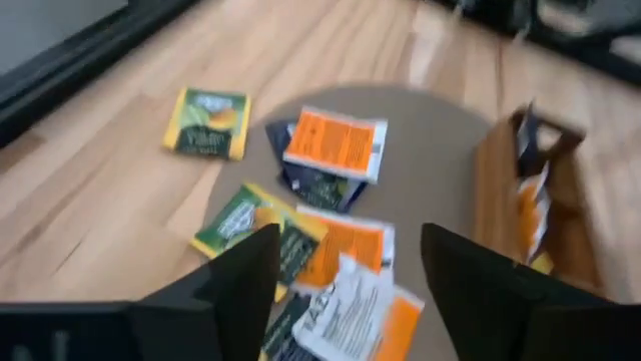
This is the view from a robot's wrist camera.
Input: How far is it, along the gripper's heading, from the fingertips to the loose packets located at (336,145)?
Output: Approx. 185 mm.
